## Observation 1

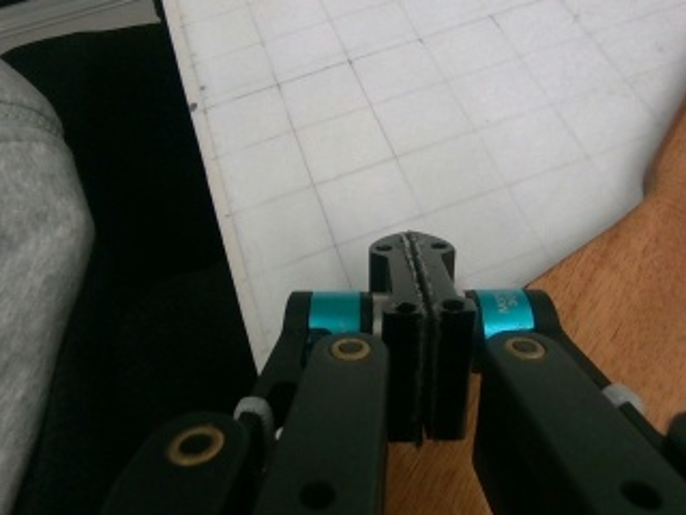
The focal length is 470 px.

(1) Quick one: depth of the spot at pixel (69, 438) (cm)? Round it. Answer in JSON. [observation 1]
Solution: {"value_cm": 15}
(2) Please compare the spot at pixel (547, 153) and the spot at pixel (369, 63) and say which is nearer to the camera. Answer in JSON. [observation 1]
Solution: {"value": "spot at pixel (547, 153)"}
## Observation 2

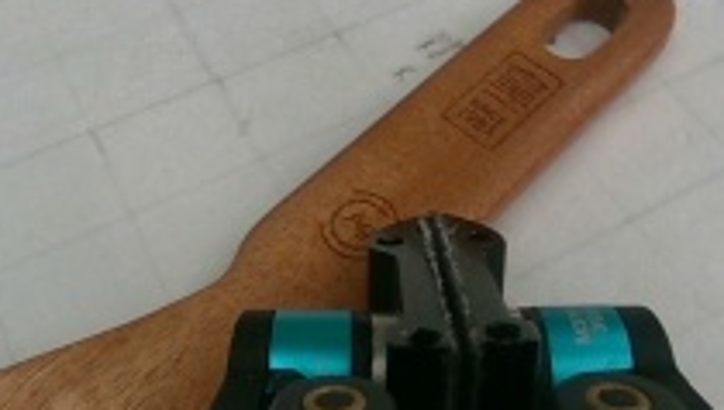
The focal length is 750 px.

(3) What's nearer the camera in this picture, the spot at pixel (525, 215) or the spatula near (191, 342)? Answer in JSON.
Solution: {"value": "spatula near (191, 342)"}
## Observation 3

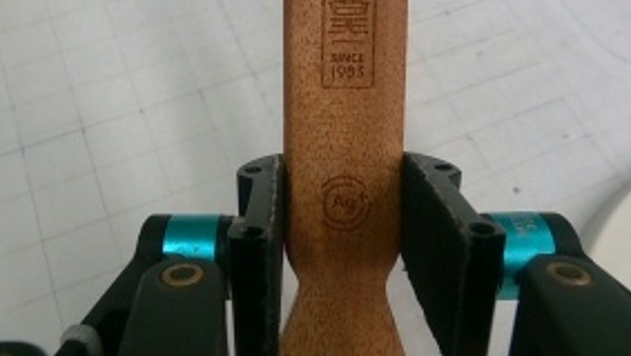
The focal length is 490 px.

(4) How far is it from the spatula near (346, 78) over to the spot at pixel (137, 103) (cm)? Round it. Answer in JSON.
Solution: {"value_cm": 13}
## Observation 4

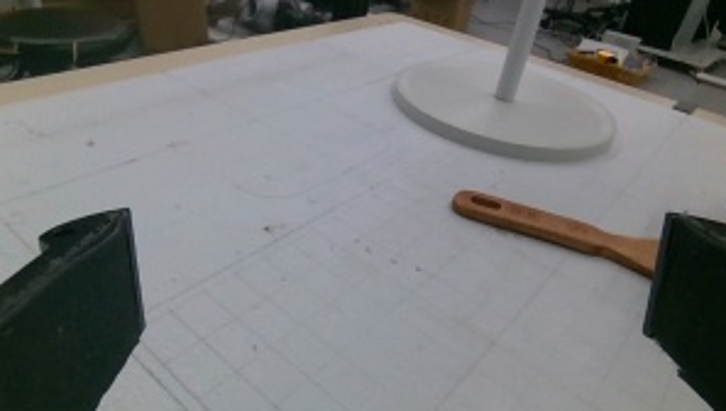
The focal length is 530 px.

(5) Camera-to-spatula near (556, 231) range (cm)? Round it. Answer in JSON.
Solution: {"value_cm": 34}
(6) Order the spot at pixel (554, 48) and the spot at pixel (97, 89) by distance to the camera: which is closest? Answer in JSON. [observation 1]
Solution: {"value": "spot at pixel (554, 48)"}
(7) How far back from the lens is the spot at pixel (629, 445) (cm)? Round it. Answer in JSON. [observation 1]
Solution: {"value_cm": 5}
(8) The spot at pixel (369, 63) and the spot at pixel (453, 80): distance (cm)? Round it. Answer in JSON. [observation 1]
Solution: {"value_cm": 3}
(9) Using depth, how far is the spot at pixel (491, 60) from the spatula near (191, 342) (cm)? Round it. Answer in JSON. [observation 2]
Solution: {"value_cm": 7}
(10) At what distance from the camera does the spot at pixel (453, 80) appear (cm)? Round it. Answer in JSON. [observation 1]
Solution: {"value_cm": 14}
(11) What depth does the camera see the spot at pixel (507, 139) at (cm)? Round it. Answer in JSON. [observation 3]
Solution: {"value_cm": 20}
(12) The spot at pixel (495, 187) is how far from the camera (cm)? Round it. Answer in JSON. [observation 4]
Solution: {"value_cm": 39}
